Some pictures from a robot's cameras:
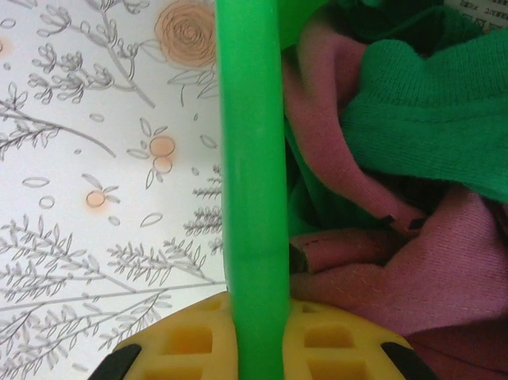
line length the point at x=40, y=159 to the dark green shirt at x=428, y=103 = 0.17 meters
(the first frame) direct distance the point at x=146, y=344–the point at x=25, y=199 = 0.13 meters
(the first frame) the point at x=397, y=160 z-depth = 0.08 meters
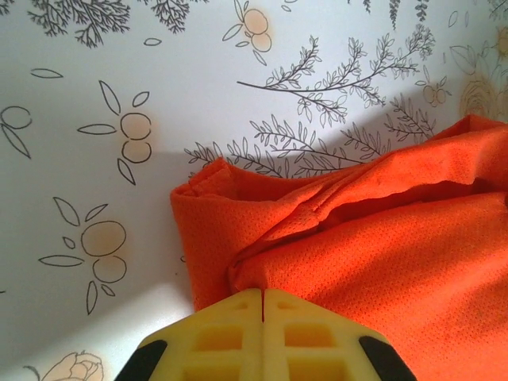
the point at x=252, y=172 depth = 0.12 meters
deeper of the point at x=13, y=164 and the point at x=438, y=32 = the point at x=438, y=32
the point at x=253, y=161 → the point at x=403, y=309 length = 0.07 meters
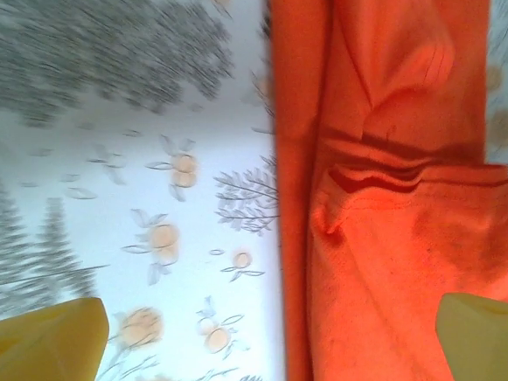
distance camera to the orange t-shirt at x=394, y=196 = 0.18 meters
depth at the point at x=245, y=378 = 0.18 meters
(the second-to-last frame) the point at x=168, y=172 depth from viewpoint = 0.10 meters
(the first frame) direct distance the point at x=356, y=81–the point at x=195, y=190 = 0.10 meters
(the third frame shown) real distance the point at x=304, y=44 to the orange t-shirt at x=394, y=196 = 0.09 meters
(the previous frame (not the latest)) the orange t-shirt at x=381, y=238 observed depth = 0.11 meters
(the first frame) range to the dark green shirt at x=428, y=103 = 0.08 meters
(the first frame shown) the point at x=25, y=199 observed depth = 0.15 meters
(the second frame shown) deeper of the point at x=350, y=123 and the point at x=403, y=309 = the point at x=350, y=123
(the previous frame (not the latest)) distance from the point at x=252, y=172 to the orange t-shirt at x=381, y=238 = 0.05 meters
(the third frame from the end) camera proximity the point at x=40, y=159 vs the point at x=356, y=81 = the point at x=356, y=81
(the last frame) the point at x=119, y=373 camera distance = 0.16 meters
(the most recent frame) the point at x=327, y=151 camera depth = 0.18 meters
